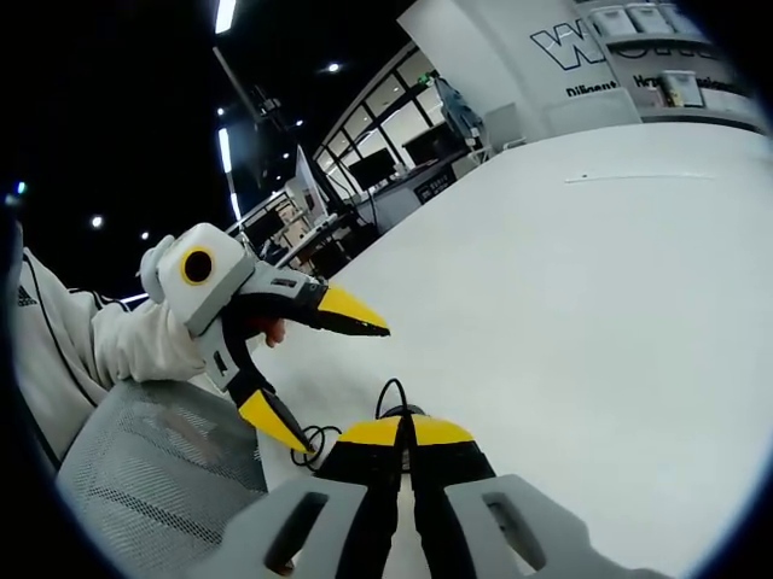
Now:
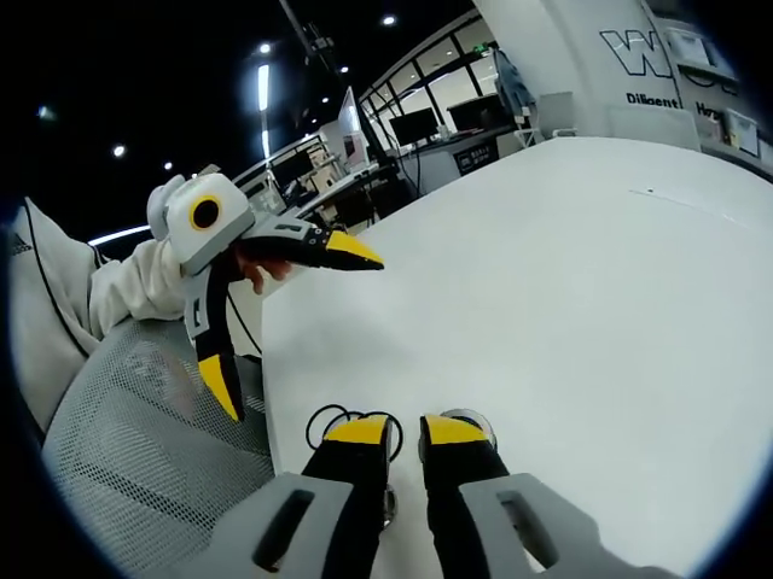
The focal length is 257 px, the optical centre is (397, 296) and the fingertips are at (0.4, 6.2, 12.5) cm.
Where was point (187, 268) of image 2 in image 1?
[191, 328]
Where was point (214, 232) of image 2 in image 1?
[212, 285]
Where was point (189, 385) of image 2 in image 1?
[196, 435]
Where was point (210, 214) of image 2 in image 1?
[204, 266]
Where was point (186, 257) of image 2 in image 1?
[187, 317]
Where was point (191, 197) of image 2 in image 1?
[181, 251]
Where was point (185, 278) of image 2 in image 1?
[193, 338]
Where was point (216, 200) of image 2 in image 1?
[207, 251]
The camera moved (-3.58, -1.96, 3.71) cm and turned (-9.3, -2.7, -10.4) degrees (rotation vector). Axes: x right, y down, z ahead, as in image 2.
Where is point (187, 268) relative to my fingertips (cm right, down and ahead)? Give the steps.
Match in image 1: (191, 328)
Lens distortion: too large to triangulate
Depth ≈ 16.0 cm
Right of the camera ≈ -17.5 cm
Down from the camera ≈ -2.4 cm
Offset = (right, down, depth) - fingertips = (-17.5, -2.4, 16.0) - (0.4, 6.2, 12.5) = (-17.9, -8.6, 3.5) cm
Between the fingers? no
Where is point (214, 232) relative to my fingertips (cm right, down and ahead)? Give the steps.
Match in image 1: (212, 285)
Lens distortion: too large to triangulate
Depth ≈ 16.4 cm
Right of the camera ≈ -14.8 cm
Down from the camera ≈ -5.2 cm
Offset = (right, down, depth) - fingertips = (-14.8, -5.2, 16.4) - (0.4, 6.2, 12.5) = (-15.2, -11.4, 3.9) cm
Between the fingers? no
